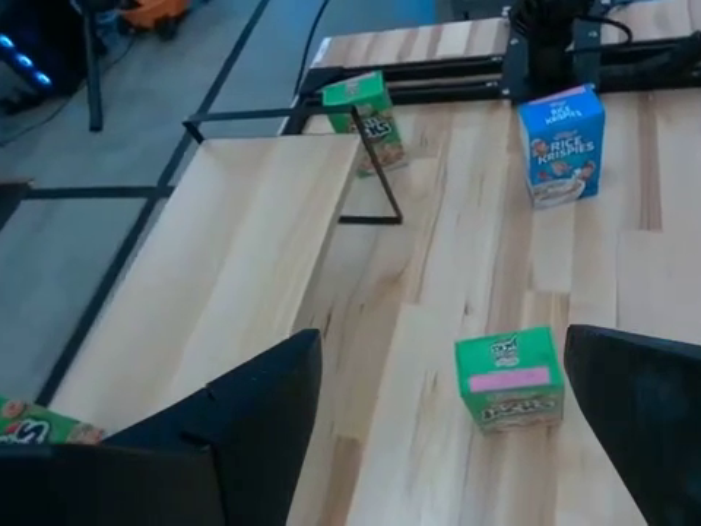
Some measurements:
Which way should the gripper drift, left or right, to steer clear of the green cereal box at [508, 374]?
Answer: Left
Which way should the camera pan to push the green cereal box at [508, 374] out of the frame as quickly as possible: left or right?
Answer: Left
